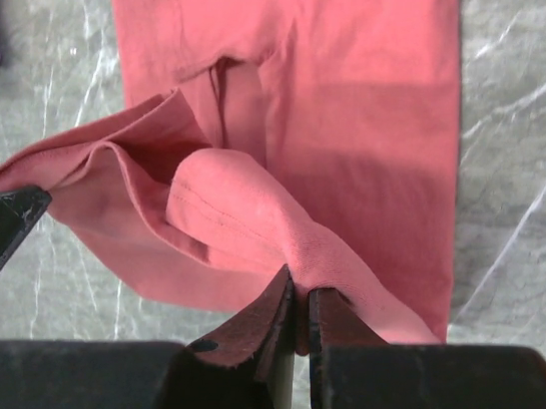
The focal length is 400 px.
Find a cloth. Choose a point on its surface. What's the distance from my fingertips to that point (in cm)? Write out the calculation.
Where the fingertips would meet: pixel (304, 273), depth ≈ 14.9 cm
Cloth: pixel (298, 146), depth ≈ 26.8 cm
Ahead = object depth - fingertip depth = 26.8 - 14.9 = 11.9 cm
Right of the fingertips ≈ -0.8 cm
Down from the fingertips ≈ -7.1 cm
Straight-line distance = √(ahead² + right² + down²) = √(11.9² + (-0.8)² + (-7.1)²) = 13.9 cm
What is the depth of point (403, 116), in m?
0.236
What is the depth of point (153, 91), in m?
0.312
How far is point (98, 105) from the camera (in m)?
0.345
